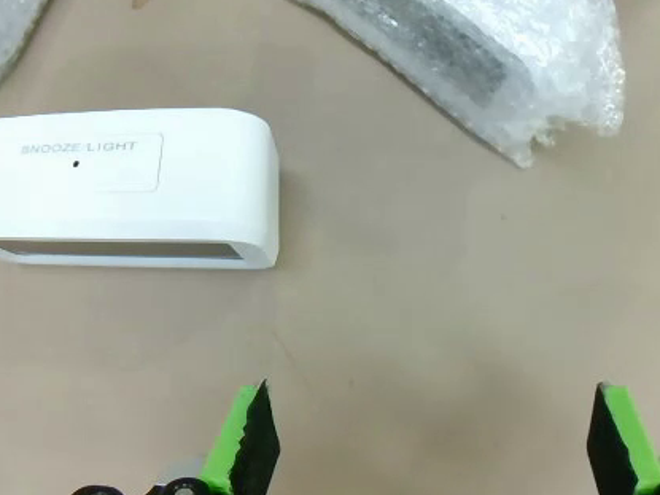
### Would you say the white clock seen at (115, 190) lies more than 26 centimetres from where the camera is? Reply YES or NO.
NO

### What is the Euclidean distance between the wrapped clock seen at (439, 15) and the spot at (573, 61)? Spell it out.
five centimetres

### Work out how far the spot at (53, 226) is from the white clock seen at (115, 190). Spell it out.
three centimetres

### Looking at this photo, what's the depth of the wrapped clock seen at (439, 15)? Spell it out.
twenty-one centimetres

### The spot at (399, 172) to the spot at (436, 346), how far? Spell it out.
eight centimetres

